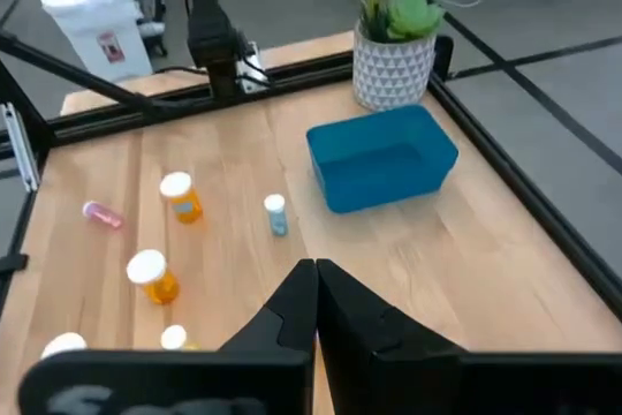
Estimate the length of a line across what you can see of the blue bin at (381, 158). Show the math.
Actual size ≈ 13.7 cm
Edges: (374, 113), (395, 201)
Apparent size = √((395 - 374)² + (201 - 113)²) = 90 px
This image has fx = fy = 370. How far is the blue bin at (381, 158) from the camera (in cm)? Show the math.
Distance from the camera = focal length · actual size / apparent size = 370 · 13.7 / 90 = 56.3 cm
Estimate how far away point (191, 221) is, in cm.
55.4
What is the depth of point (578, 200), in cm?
148.9
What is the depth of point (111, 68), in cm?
217.5
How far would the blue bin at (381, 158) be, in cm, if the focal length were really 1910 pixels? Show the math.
Distance from the camera = focal length · actual size / apparent size = 1910 · 13.7 / 90 = 290.7 cm
